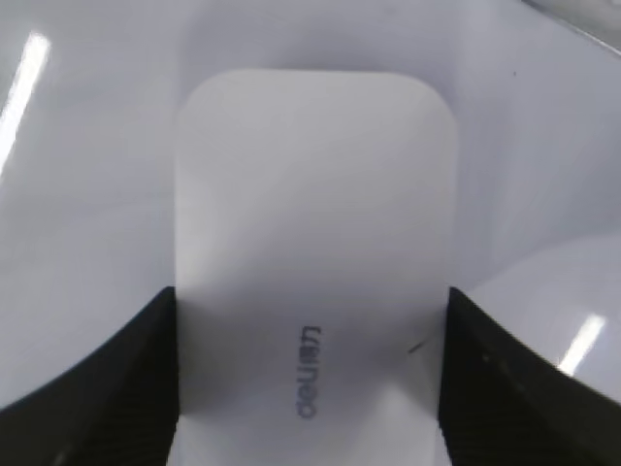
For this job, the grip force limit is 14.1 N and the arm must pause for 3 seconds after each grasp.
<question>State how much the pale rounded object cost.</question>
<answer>The photo can't show what the object cost, so I can't tell.</answer>
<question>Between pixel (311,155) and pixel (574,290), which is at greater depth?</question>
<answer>Comparing pixel (311,155) with pixel (574,290), the object at greater depth is pixel (574,290).</answer>
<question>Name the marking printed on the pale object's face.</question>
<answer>A grey "deli" logo with Chinese characters</answer>
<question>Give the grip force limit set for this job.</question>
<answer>The grip force limit is 14.1 N.</answer>
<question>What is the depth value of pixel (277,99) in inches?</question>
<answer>The camera is separated from pixel (277,99) by 4.1 inches.</answer>
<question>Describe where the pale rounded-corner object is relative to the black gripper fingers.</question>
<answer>The pale rounded-corner object is between the two black gripper fingers.</answer>
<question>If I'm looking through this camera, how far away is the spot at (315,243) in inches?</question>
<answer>The depth of the spot at (315,243) is 4.1 inches.</answer>
